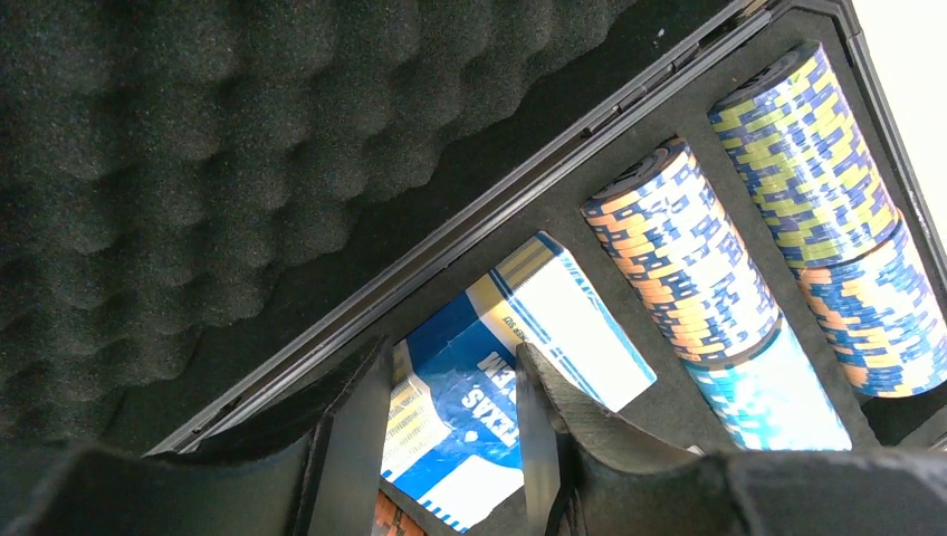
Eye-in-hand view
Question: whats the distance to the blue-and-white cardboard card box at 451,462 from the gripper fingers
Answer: Close to 38 millimeters.

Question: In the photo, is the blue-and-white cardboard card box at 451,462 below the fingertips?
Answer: Yes.

